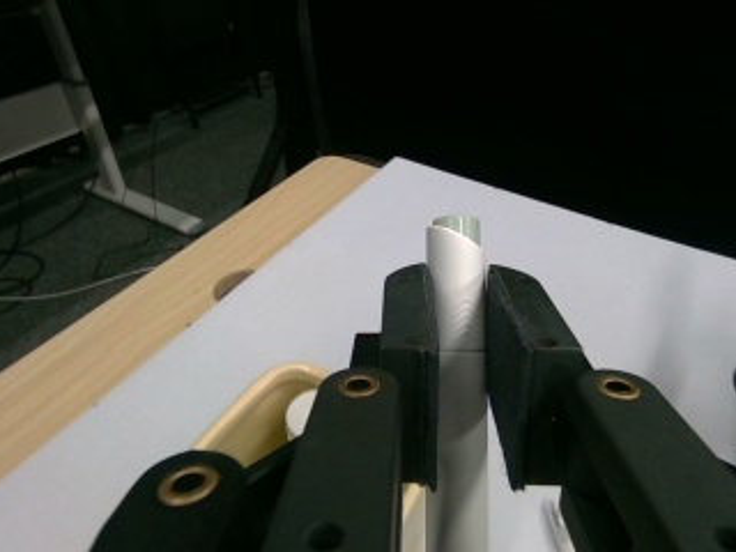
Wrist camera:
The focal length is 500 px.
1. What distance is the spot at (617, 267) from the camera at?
The spot at (617, 267) sits about 43.4 centimeters away.
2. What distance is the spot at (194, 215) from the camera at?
The spot at (194, 215) sits about 172.1 centimeters away.
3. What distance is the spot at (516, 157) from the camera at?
The spot at (516, 157) sits about 127.3 centimeters away.
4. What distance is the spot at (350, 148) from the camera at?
The spot at (350, 148) sits about 154.8 centimeters away.
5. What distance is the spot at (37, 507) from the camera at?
The spot at (37, 507) sits about 28.6 centimeters away.
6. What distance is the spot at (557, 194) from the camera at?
The spot at (557, 194) sits about 126.0 centimeters away.
